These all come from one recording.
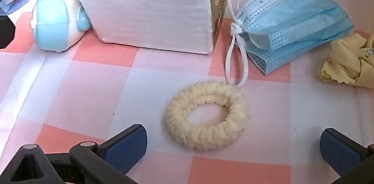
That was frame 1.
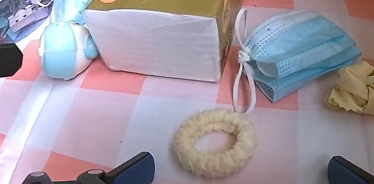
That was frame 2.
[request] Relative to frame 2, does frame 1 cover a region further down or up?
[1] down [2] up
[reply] 1
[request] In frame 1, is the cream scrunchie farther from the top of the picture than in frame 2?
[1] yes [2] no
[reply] 2
